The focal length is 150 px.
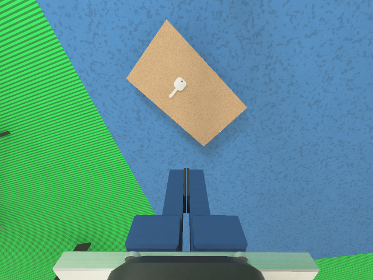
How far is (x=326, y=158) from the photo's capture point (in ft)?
1.477

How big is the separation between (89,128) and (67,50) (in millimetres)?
1154

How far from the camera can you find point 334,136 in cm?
41.8

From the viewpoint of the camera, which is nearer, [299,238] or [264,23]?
[264,23]

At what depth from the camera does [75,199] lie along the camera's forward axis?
1.718 m

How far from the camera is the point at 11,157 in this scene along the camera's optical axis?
1.495m

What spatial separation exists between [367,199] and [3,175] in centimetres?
284.2

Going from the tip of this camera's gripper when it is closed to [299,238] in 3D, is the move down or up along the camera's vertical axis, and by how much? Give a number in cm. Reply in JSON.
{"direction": "down", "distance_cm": 38.3}

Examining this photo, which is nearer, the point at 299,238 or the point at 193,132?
the point at 193,132

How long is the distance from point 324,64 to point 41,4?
2.109ft

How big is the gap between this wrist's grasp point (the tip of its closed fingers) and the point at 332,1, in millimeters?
464

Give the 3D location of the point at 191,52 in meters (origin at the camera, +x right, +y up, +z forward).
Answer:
(0.012, 0.186, 0.314)

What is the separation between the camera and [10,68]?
113.7cm

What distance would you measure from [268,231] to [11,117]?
2099mm

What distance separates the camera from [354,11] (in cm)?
30.2

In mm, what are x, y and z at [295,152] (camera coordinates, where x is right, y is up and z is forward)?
(330, -38, 444)

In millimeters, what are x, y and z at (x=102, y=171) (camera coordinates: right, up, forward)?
(-877, -331, 1533)

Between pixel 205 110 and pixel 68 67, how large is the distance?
1295mm

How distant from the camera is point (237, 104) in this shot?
0.357 metres

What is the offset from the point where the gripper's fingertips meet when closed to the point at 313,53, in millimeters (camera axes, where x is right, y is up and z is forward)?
(290, 224, 226)

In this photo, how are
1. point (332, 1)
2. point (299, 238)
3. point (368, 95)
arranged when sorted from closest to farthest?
point (332, 1)
point (368, 95)
point (299, 238)

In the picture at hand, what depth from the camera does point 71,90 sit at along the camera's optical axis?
1190 millimetres

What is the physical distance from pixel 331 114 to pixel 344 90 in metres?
0.061

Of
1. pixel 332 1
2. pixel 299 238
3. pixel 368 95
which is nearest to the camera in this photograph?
pixel 332 1

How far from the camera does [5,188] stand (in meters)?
1.683
